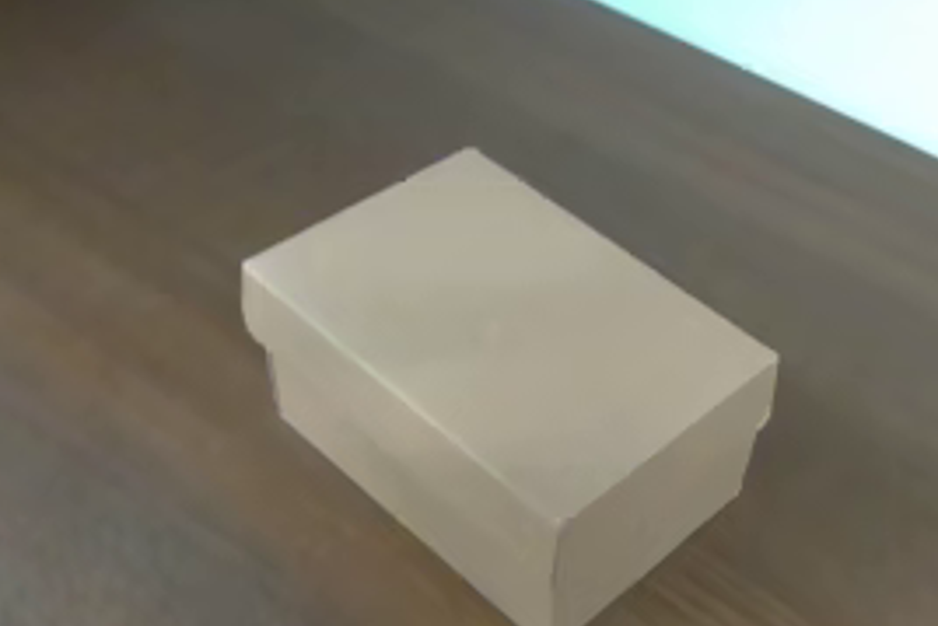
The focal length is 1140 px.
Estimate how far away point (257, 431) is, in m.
0.569
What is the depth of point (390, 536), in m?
0.536
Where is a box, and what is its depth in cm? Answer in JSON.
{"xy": [526, 389], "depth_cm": 46.5}
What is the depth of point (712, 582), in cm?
53.8
